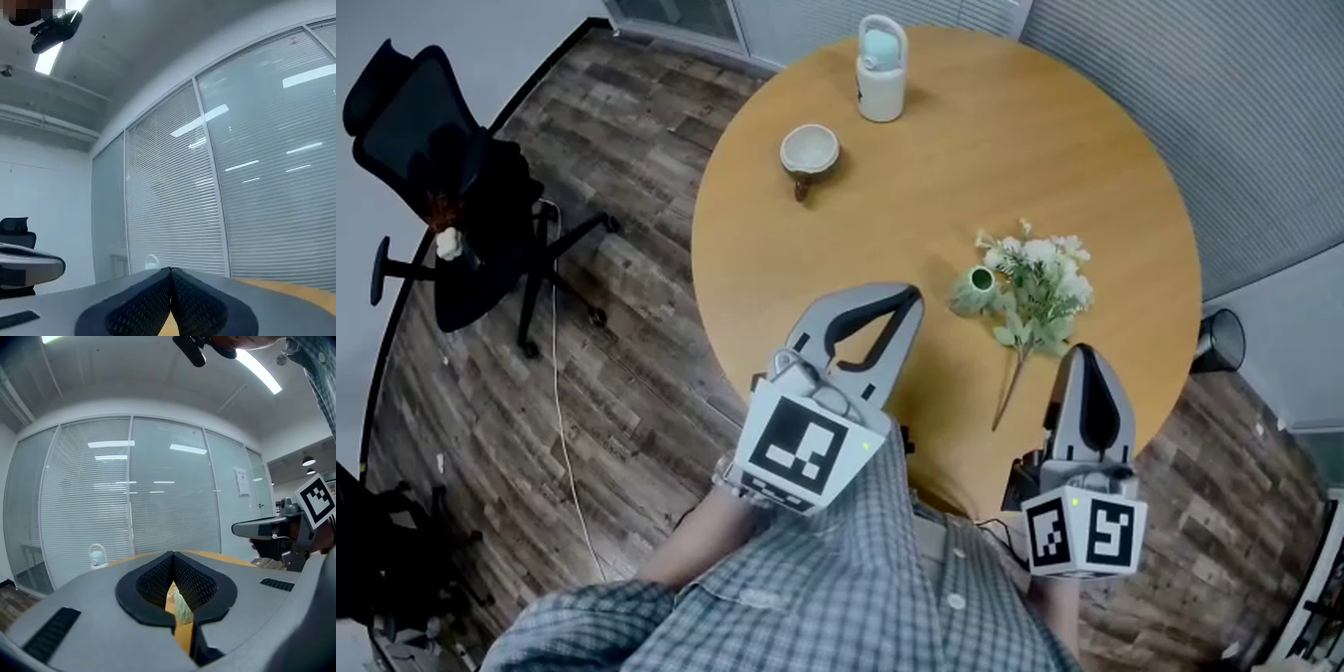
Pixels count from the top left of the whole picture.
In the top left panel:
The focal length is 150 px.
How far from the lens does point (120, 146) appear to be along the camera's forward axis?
2013mm

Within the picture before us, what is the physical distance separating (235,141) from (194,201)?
50.6cm

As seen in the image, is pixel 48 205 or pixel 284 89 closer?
pixel 284 89

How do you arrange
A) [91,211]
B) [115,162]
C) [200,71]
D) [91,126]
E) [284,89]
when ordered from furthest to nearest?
[91,126] > [91,211] > [115,162] > [200,71] > [284,89]

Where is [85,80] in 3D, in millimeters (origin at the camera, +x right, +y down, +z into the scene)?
(-1549, -1696, 2543)

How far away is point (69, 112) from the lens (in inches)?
106.35

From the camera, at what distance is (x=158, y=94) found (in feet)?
5.54

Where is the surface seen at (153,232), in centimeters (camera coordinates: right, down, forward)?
(-13.4, 58.1, 125.6)

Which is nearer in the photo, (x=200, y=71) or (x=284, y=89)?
(x=284, y=89)

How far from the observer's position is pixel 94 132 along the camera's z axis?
2611 millimetres

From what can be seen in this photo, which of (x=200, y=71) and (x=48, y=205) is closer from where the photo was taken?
(x=200, y=71)

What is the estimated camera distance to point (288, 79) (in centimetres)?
79.5

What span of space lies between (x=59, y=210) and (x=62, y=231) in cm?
36.5

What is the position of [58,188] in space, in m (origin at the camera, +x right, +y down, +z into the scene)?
(-1.864, 0.281, 2.217)

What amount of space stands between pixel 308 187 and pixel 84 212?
2853 millimetres

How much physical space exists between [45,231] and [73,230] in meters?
0.45

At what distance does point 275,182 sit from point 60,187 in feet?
9.44

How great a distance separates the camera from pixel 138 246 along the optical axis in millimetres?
1348

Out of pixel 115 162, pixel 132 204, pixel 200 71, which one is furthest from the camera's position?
pixel 115 162

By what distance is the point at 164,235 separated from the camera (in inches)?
45.92

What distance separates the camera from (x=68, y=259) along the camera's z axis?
6.113 feet

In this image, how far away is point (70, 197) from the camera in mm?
2277

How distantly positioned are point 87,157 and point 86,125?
66.8cm
